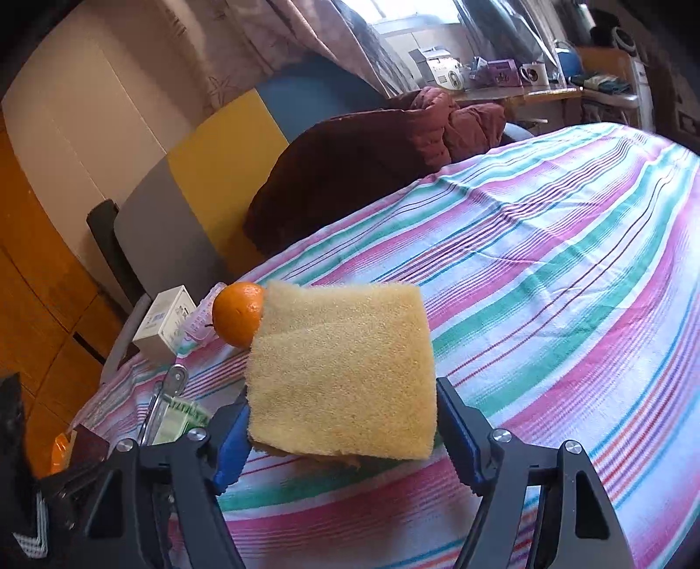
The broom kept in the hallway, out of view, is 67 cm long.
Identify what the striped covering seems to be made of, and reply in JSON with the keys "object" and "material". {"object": "striped covering", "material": "fabric"}
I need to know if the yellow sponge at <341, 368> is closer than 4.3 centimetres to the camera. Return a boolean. False
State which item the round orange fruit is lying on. The round orange fruit is lying on the striped cloth.
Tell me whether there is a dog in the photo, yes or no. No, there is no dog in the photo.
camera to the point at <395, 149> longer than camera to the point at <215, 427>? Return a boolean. True
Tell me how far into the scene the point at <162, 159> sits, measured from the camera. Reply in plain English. Approximately 65.4 centimetres.
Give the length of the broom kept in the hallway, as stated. The broom kept in the hallway is 67 cm long.
